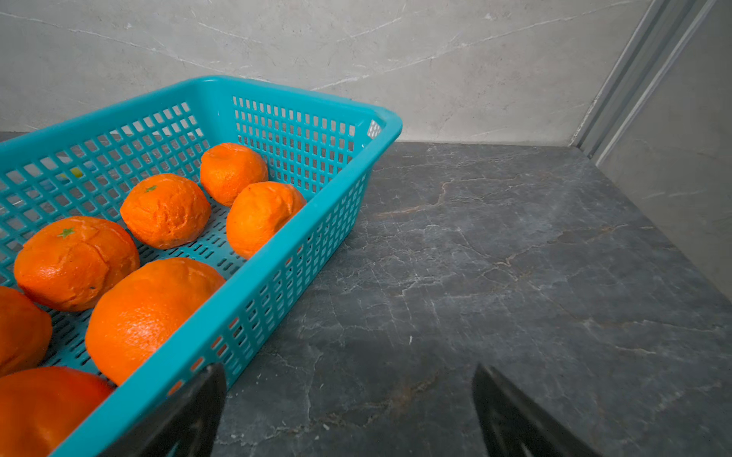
**What's the additional depth of the spot at (x=604, y=259) compared with the spot at (x=279, y=386)?**
68 mm

**What's the additional depth of the spot at (x=462, y=208) compared with the spot at (x=508, y=313)?**
87 mm

**What's the additional depth of the spot at (x=284, y=117) compared with the spot at (x=126, y=246)?**
66 mm

**How much distance separates the camera from the spot at (x=557, y=39)?**
315 mm

**Find the distance between the spot at (x=557, y=39) and the spot at (x=604, y=259).**
255 mm

